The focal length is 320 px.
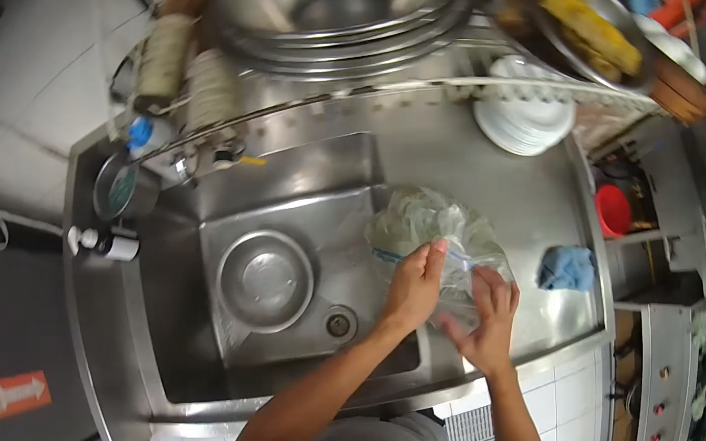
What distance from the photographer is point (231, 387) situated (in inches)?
34.16

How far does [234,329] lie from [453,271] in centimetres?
79.1

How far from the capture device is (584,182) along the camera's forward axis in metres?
0.594

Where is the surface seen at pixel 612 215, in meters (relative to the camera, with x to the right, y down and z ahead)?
(1.241, -0.085, 1.143)

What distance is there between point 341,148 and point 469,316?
0.475 meters

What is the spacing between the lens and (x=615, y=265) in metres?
1.335

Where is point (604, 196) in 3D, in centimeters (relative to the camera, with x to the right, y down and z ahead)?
(121.6, -17.7, 117.7)

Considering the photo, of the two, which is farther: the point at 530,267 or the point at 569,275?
the point at 530,267

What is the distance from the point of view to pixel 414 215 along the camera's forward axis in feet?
1.580

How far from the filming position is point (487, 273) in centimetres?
44.1

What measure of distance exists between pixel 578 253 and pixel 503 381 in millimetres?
376

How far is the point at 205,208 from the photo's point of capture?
0.972m

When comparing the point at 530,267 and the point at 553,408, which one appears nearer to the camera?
the point at 530,267

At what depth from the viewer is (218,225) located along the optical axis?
0.952 metres

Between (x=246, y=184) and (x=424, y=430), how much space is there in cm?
85.3

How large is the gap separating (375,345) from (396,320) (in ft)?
0.131

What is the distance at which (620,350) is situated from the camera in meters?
1.062

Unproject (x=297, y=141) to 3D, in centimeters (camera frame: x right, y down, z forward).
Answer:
(-12.5, -17.8, 68.5)

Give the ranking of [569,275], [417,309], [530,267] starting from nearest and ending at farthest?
[417,309] < [569,275] < [530,267]

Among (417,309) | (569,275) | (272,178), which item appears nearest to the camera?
(417,309)

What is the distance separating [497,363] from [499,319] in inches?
2.65

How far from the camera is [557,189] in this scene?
61.3 cm
